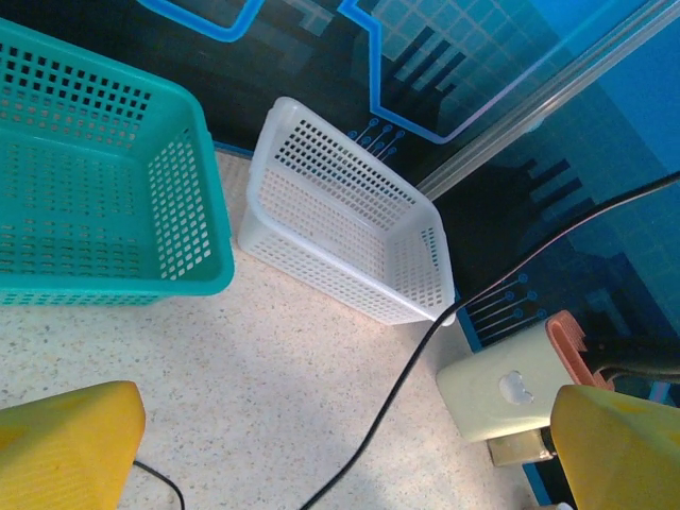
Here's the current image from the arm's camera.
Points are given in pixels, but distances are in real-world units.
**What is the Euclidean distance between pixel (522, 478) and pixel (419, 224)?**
That's roughly 459 millimetres.

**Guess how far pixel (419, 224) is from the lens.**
Around 737 millimetres.

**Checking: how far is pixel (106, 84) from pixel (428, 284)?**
Roughly 498 millimetres.

